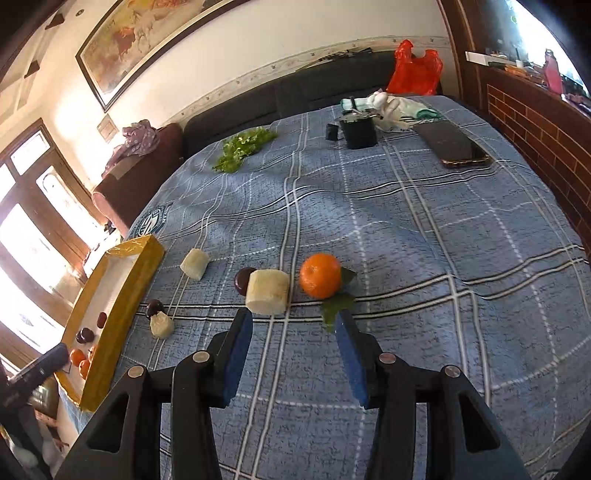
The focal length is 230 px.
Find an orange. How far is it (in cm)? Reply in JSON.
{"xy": [321, 268], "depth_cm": 17.7}
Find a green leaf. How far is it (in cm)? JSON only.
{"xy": [343, 300], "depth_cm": 17.5}
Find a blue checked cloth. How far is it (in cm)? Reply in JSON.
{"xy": [471, 264], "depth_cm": 14.7}
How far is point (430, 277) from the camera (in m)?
0.151
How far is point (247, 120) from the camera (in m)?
1.339
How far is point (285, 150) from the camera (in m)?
0.436
